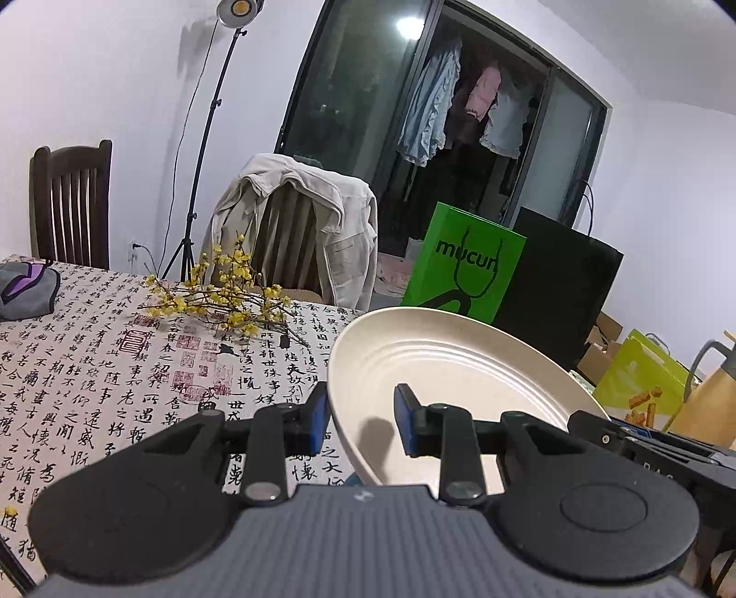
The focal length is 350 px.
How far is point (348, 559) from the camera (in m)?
0.043
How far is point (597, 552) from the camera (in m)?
0.035
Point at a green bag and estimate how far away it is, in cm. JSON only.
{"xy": [468, 258], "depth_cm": 62.1}
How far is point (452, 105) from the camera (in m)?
2.502
